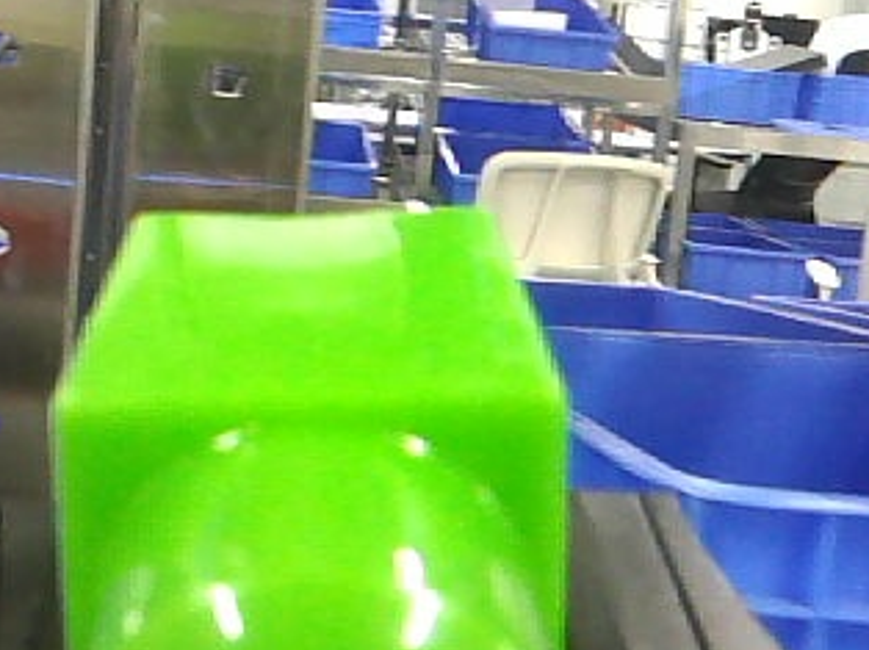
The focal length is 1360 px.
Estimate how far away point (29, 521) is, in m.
0.115
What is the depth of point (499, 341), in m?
0.090
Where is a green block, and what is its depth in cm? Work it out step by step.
Location: (314, 424)
Edge pixels: (62, 564), (565, 564)
Span in the image = 565 - 62 = 503 px
Actual span ~ 3.2 cm
Distance = focal length * actual span / span in the image = 1360 * 3.2 / 503 = 8.7 cm
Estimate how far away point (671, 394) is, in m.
0.743
